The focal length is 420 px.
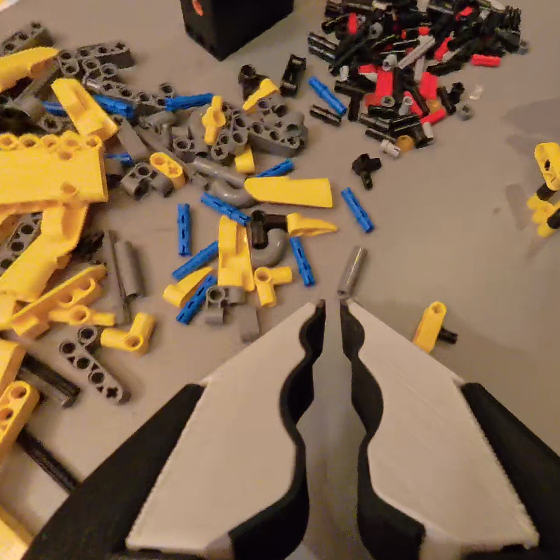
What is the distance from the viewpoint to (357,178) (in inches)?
8.43

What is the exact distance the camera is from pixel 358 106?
0.746 feet

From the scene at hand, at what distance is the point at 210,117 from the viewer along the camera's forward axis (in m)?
0.21

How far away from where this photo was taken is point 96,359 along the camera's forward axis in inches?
6.77

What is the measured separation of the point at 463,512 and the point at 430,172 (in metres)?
0.19

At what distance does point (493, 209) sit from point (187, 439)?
0.632 ft

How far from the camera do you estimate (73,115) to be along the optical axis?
0.21 m

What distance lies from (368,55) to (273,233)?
0.388 ft

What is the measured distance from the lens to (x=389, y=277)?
191 millimetres

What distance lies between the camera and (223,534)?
61mm

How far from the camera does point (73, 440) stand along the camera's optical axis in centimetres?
15.9

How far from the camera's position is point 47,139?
7.94 inches

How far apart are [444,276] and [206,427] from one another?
147 millimetres

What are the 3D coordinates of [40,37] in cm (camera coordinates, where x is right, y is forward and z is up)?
(-10.6, 23.2, 10.7)

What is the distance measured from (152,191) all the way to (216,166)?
0.100 feet

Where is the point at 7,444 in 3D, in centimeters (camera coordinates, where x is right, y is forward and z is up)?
(-9.1, 14.8, -5.7)

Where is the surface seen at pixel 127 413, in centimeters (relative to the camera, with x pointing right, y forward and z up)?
(-5.7, 16.4, -5.2)
